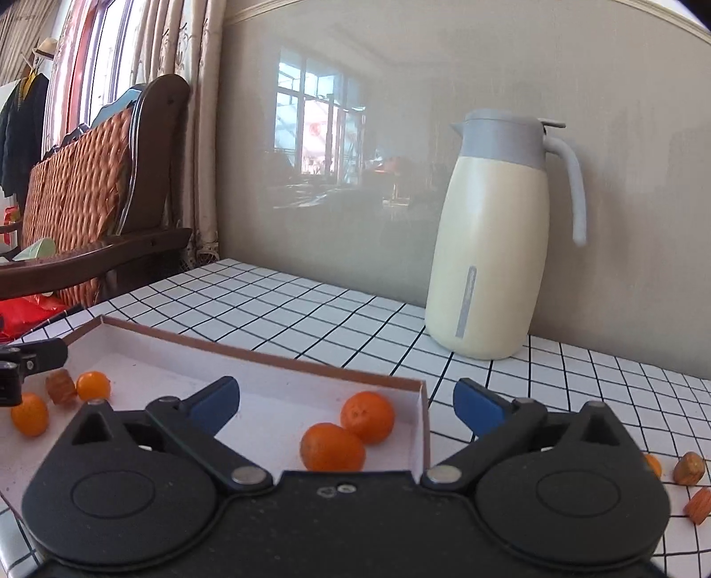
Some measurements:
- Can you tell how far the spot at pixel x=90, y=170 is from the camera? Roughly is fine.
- I'd estimate 57 centimetres.
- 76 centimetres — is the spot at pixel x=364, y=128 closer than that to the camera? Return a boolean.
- true
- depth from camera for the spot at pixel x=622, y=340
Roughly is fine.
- Roughly 36 centimetres.
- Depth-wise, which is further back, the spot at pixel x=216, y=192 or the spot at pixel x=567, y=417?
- That would be the spot at pixel x=216, y=192.
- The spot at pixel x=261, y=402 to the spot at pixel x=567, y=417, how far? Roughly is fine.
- Somewhere around 23 centimetres.
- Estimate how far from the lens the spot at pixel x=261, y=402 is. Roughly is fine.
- It's roughly 26 centimetres from the lens.
